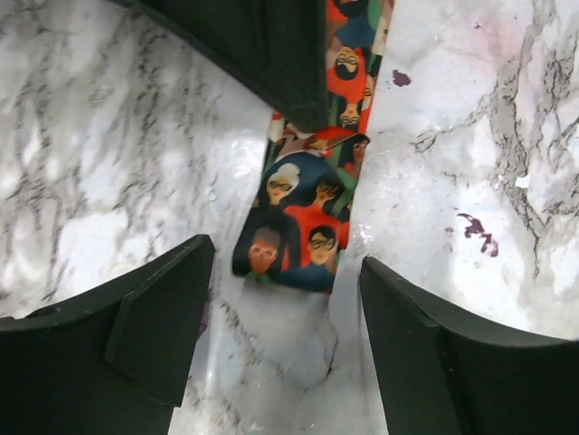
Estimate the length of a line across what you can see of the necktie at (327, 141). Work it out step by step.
True span ≈ 4.5 cm
Opposite edges: (269, 125), (363, 152)
Span in pixels = √((363 − 269)² + (152 − 125)²) = 98 px
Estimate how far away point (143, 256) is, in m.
0.15
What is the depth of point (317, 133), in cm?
15.2
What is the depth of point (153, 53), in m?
0.17
